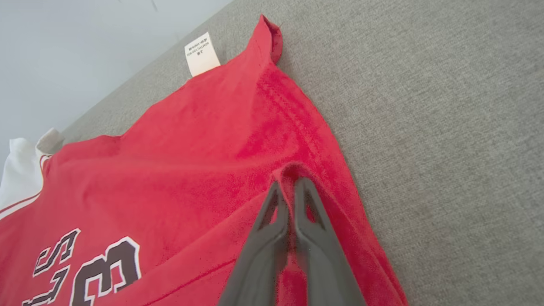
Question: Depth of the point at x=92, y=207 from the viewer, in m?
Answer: 0.248 meters, roughly.

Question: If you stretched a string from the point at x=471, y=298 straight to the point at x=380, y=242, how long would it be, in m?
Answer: The distance is about 0.043 meters.

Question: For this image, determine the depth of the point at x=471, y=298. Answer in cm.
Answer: Roughly 10.4 centimeters.

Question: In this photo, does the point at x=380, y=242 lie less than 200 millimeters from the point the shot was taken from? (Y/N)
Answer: Y

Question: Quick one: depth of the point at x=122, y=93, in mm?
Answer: Approximately 352 millimeters.

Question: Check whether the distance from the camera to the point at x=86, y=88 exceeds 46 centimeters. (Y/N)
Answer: Y

